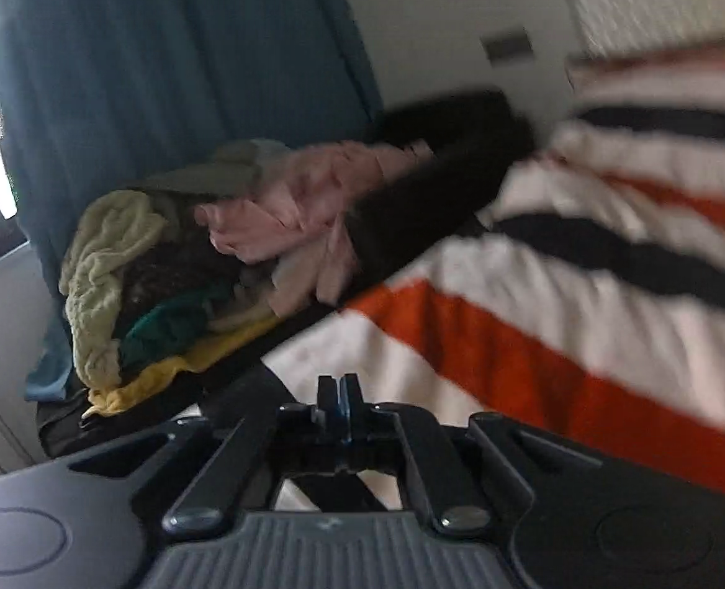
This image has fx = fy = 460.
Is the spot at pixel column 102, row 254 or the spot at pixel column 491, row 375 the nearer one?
spot at pixel column 491, row 375

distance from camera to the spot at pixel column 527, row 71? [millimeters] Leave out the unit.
1202

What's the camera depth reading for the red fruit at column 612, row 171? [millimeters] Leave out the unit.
Can't see any red fruit

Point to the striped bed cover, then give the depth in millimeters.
column 604, row 326, 374 mm

